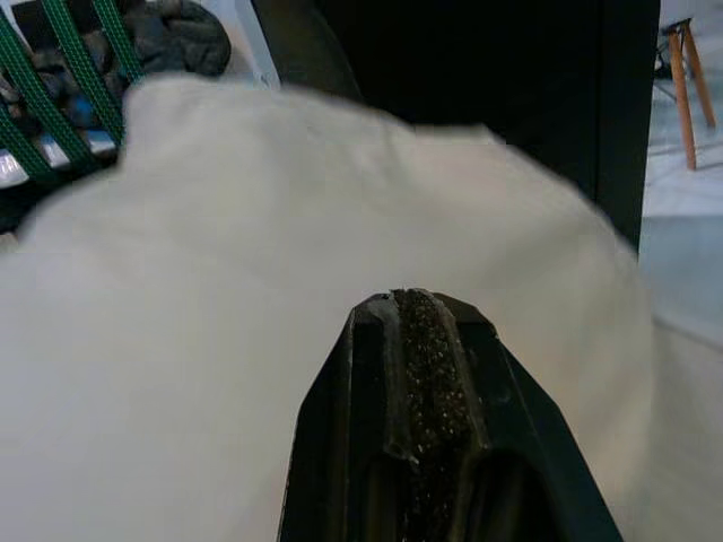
In this photo, does point [35, 197] lie less than 60cm from the point the shot was taken from? Return a boolean.
Answer: true
Which is farther away in this picture, point [503, 517] or point [32, 106]? Use a full sentence.
Answer: Seen from the camera, of point [503, 517] and point [32, 106] the further one is point [32, 106].
How far from point [443, 428] is point [95, 136], in cm? Tell me briefly.
Answer: Straight-line distance, point [95, 136] to point [443, 428]: 38.1cm.
Please tell me whether point [443, 428] or point [334, 54] is farther from the camera. Use a full sentence.
Answer: Of point [443, 428] and point [334, 54], the more remote from the camera is point [334, 54].
I'd like the distance from the camera to point [95, 136]. (in cm) Use a full sentence.
Answer: Looking through the camera, point [95, 136] is about 35.1cm away.
does point [148, 33] exceed 80cm in distance from the camera
Return a boolean.
Answer: false
